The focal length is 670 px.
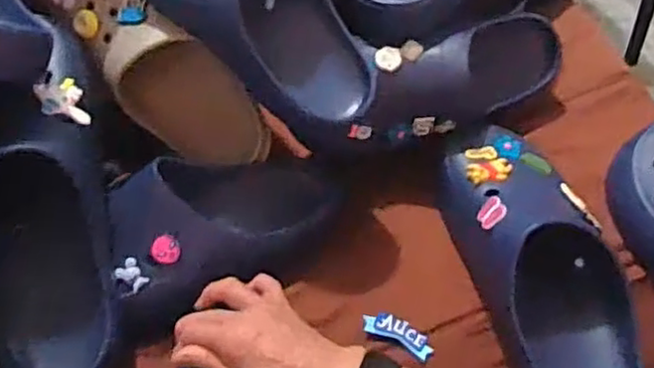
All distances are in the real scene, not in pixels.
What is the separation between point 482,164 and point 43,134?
37.1 centimetres

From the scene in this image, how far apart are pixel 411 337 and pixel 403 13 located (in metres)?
0.289

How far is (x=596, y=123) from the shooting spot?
0.722 m

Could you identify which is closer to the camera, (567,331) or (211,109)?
(567,331)

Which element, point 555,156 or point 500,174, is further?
point 555,156

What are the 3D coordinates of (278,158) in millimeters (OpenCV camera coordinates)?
(-47, -25, 659)

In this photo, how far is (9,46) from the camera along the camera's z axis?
485 mm

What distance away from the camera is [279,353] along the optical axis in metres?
0.465

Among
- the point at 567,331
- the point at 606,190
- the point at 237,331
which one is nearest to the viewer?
the point at 237,331

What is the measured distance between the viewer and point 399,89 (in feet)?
2.031

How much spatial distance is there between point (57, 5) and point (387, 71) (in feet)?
0.965

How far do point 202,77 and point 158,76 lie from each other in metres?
0.052

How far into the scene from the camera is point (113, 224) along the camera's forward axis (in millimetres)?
553

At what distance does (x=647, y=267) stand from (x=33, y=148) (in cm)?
53.3

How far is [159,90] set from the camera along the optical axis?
0.675m

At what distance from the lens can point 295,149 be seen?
66.6 centimetres

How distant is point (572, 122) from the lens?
733 millimetres

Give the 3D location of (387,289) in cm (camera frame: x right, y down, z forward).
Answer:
(5.6, 9.8, 62.1)

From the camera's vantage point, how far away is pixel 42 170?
51.5 cm

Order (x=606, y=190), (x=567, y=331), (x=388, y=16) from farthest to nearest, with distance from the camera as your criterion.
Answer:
(x=606, y=190), (x=388, y=16), (x=567, y=331)

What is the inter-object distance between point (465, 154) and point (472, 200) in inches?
1.86

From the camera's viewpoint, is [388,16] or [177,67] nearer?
[388,16]

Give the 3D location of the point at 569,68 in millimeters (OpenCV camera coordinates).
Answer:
(279, -134, 774)
